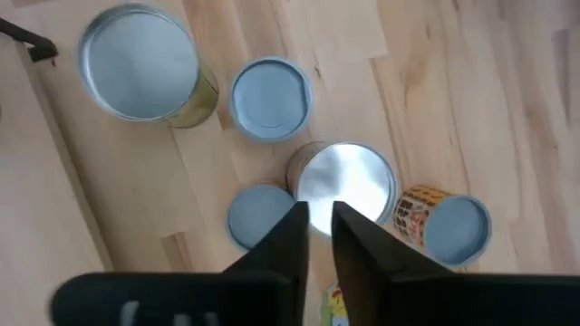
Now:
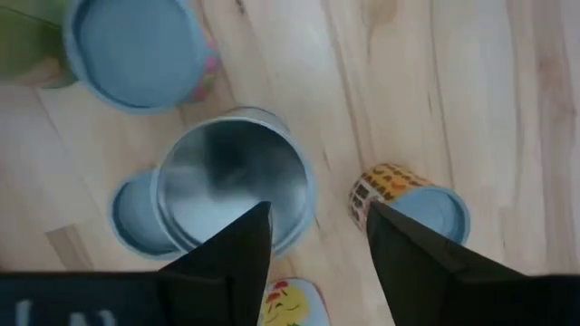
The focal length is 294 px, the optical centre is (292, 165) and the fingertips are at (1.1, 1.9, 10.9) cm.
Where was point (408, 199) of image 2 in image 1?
[446, 205]
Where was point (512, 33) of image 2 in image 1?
[504, 91]
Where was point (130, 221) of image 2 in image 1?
[235, 226]
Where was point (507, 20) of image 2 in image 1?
[499, 82]
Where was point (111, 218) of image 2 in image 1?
[226, 222]
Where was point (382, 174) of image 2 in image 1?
[420, 191]
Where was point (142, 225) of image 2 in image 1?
[244, 229]
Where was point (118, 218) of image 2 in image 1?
[229, 223]
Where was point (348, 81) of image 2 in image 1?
[391, 122]
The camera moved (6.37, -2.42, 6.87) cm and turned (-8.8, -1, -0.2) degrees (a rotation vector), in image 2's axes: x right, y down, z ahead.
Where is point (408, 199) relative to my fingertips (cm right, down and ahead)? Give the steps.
Match in image 1: (446, 205)
Lens distortion: small
Without the rotation = (446, 205) rotated by (8.8, 1, 0.2) degrees = (451, 160)
Shift in x = 451 − 408 = 43 px
Pixels from centre = 451 − 292 = 159 px
Depth = (focal length × move right − pixels from centre × move ahead) ÷ shift = (294 × 6.37 − 159 × 6.87) ÷ 43 = (1872.78 − 1092.33) ÷ 43 = 780.45 ÷ 43 = 18.2 cm
Right of the camera = (x − centre x) × depth ÷ focal length = (408 − 292) × 18.2 ÷ 294 = 7.2 cm
Down from the camera = (y − centre y) × depth ÷ focal length = (199 − 165) × 18.2 ÷ 294 = 2.1 cm
Offset = (right, down, depth) − fingertips = (7.2, 2.1, 18.2) − (1.1, 1.9, 10.9) = (6.1, 0.2, 7.3) cm
Between the fingers? no
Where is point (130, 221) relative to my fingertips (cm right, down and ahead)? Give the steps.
Match in image 1: (235, 226)
Lens distortion: small
Without the rotation = (235, 226) rotated by (8.8, 1, 0.2) degrees = (241, 180)
Shift in x = 241 − 130 = 111 px
Pixels from centre = 241 − 292 = -51 px
Depth = (focal length × move right − pixels from centre × move ahead) ÷ shift = (294 × 6.37 − (-51) × 6.87) ÷ 111 = (1872.78 − (-350.37)) ÷ 111 = 2223.15 ÷ 111 = 20.0 cm
Right of the camera ≈ -11.2 cm
Down from the camera ≈ 3.9 cm
Offset = (right, down, depth) − fingertips = (-11.2, 3.9, 20.0) − (1.1, 1.9, 10.9) = (-12.3, 2.0, 9.1) cm
Between the fingers? no
